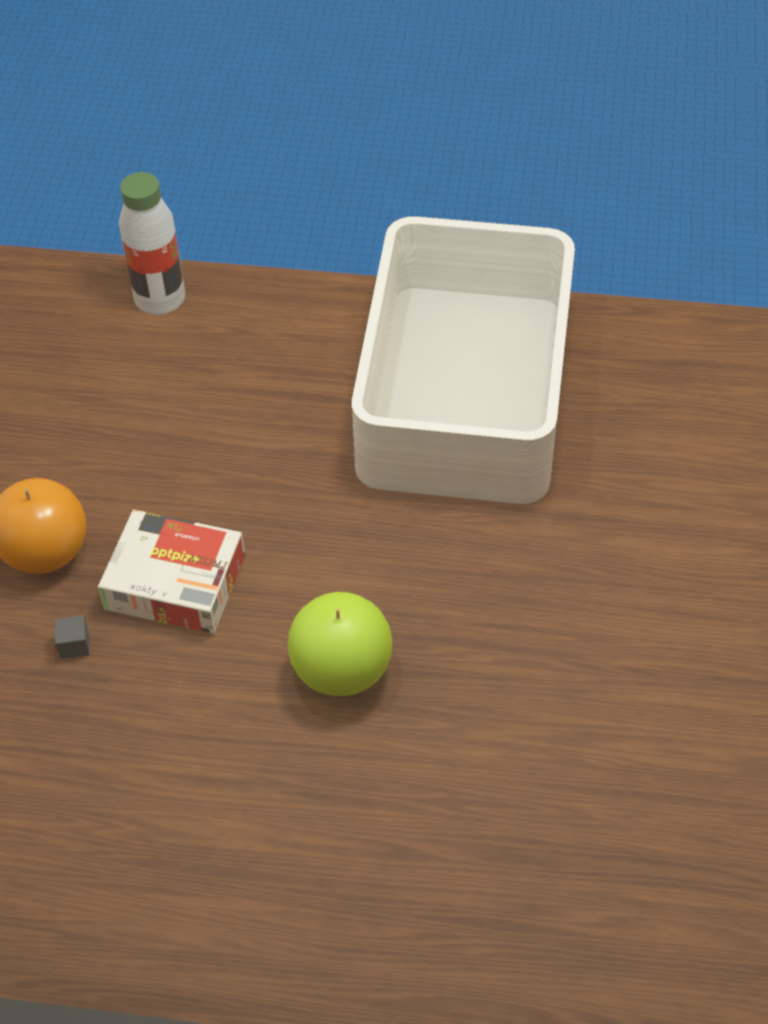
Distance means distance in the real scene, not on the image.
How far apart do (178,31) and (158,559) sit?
2.114 meters

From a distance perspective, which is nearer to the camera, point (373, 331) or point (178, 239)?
point (373, 331)

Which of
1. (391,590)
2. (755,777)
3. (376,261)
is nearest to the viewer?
(755,777)

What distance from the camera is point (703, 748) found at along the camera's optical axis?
3.598 ft

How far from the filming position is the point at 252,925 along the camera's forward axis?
1027mm

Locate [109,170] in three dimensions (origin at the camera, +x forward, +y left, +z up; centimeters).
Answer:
(281.6, 47.5, 59.1)

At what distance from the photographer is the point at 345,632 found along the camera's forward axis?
1081 mm

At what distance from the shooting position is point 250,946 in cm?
101.9

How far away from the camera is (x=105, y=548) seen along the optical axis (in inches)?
47.45

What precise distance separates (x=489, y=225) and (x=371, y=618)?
14.69 inches

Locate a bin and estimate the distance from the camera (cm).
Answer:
(463, 360), 130.7 cm

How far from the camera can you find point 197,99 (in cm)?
292.6

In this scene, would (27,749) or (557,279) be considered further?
(557,279)

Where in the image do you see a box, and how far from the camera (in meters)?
[172,571], 1.155 meters

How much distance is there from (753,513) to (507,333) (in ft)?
0.831

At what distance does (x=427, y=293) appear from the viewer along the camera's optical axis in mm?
1353

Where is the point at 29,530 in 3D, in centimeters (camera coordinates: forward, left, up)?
(114.5, 24.9, -1.3)

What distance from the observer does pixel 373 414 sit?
4.166ft

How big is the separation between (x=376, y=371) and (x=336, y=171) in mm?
1618
